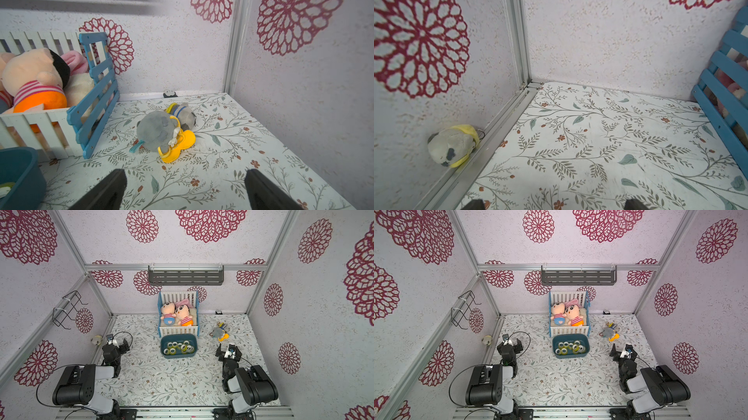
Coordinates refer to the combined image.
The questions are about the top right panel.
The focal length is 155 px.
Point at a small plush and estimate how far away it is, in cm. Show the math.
Pixel: (453, 145)
Edge pixels: (446, 128), (462, 163)
Span in pixels = √((462 - 446)² + (163 - 128)²) = 38 px
Physical span ≈ 6.2 cm
Depth = focal length · physical span / span in pixels = 155 · 6.2 / 38 = 25.3 cm
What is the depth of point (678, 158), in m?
0.25
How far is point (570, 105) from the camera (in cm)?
35.9
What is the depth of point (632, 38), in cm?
36.5
